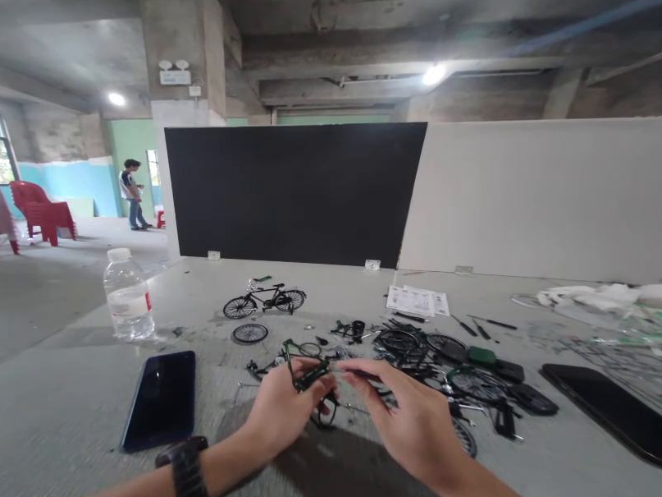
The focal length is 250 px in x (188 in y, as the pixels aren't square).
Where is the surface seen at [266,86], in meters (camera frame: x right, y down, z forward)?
(-0.863, -2.877, 3.121)

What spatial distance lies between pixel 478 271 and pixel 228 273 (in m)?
0.840

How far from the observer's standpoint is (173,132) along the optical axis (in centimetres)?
70.7

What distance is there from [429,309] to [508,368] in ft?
0.669

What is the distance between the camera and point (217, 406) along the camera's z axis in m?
0.330

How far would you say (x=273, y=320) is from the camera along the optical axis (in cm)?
54.4

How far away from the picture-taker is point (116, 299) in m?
0.401

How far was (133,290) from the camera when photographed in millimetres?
423

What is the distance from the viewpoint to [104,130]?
4.048m

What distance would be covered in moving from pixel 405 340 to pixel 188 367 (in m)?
0.392

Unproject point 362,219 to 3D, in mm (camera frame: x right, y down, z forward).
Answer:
(96, -134, 913)

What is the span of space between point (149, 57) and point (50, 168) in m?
5.864

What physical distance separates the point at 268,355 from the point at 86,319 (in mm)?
410

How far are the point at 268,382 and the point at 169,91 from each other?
2449 millimetres

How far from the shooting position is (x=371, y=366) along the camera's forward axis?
0.938 feet

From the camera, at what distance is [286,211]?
984 millimetres

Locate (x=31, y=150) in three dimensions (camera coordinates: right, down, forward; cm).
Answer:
(-657.0, -287.2, 407.8)

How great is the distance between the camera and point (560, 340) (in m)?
0.648
